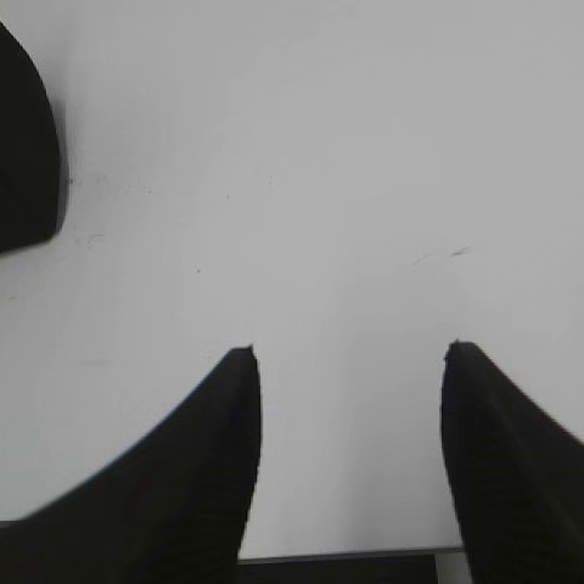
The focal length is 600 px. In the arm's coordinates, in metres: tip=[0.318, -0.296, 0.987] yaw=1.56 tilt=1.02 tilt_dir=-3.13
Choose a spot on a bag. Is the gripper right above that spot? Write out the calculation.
Bag: at (11, 146)
Where the gripper would land: (362, 561)
Offset right in the image ≈ -0.209 m
Offset up in the image ≈ 0.226 m
Image right, in the arm's axes = (cos(yaw), sin(yaw)) = (cos(1.56), sin(1.56)) = (0.011, 1.000)
Image up, in the arm's axes = (-sin(yaw), cos(yaw)) = (-1.000, 0.011)
Move = offset right · image right + offset up · image up = -0.209 · (0.011, 1.000) + 0.226 · (-1.000, 0.011) = (-0.228, -0.207) m
Goal = tip + move = (0.318, -0.296) + (-0.228, -0.207) = (0.090, -0.503) m
Distance to move = √((-0.228)² + (-0.207)²) = 0.308 m
Lined up (within 0.02 m)? 0.308 ≥ 0.02, so no
